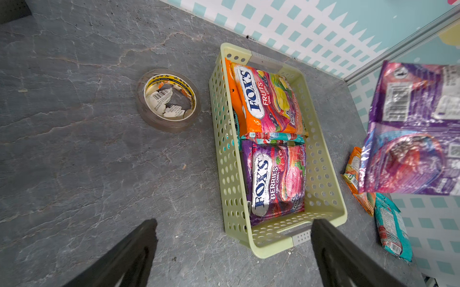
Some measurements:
Operator: need to line up on the tape roll at pixel (168, 99), how much each way
Answer in centimetres. Reply in plain English.
Robot: Needs 10.1 centimetres left and 2.5 centimetres up to point at the tape roll at pixel (168, 99).
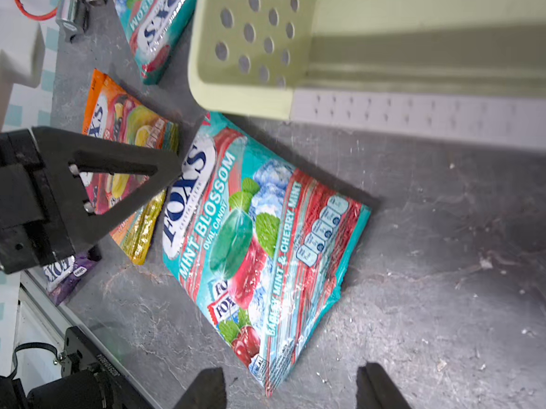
Operator: need to line up on the pale green basket at pixel (251, 15), how much each way
Answer in centimetres. Reply in plain English.
Robot: Needs 2.2 centimetres left and 10.1 centimetres up to point at the pale green basket at pixel (251, 15).
